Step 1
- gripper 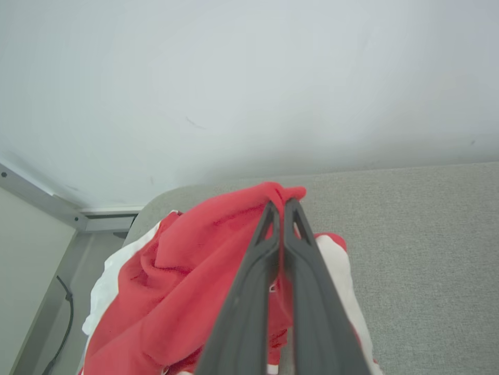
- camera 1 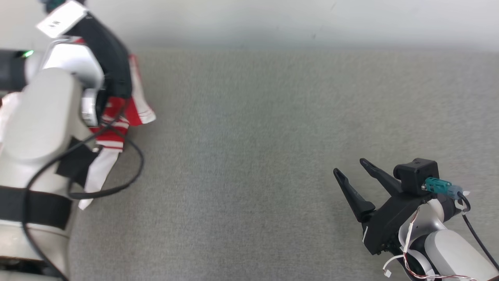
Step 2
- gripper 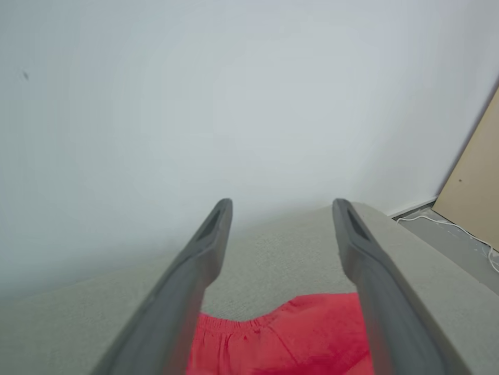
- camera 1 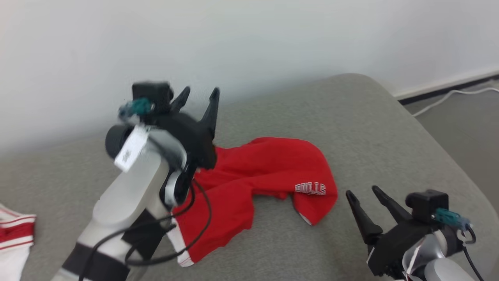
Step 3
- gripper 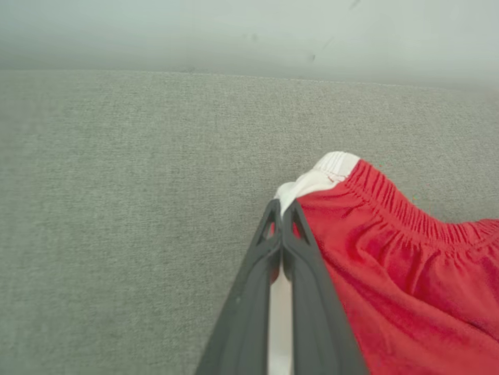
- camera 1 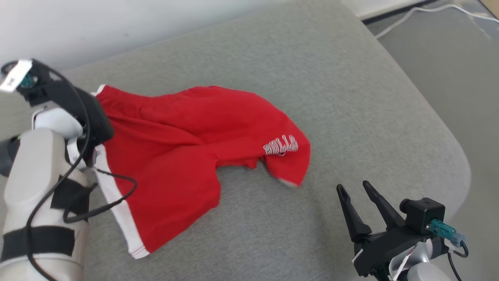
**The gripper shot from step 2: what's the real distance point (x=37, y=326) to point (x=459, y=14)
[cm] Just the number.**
112.0

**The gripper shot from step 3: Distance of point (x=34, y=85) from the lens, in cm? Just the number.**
20.3

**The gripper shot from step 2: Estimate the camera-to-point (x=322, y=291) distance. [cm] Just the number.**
36.5

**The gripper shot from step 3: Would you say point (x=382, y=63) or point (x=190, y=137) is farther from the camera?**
point (x=382, y=63)

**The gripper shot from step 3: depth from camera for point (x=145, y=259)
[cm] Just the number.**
15.1

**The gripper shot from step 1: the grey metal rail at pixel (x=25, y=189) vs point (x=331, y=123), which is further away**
grey metal rail at pixel (x=25, y=189)

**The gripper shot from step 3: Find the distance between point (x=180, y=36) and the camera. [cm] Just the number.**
30.3

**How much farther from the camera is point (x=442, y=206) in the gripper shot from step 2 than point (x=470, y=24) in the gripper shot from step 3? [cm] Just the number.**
97.3

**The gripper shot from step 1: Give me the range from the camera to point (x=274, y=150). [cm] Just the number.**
51.1

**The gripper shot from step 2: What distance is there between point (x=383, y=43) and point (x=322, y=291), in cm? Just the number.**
57.4

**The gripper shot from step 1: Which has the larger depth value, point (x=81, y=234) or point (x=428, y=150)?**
point (x=81, y=234)

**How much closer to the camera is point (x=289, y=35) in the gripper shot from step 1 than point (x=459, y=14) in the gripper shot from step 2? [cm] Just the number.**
30.6

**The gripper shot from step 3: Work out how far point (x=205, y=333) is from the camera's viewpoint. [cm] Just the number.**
13.9

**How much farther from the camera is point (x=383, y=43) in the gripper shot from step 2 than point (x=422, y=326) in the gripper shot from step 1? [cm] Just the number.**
34.1

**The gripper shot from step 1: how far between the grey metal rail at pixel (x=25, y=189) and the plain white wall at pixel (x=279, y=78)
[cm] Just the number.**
66.4

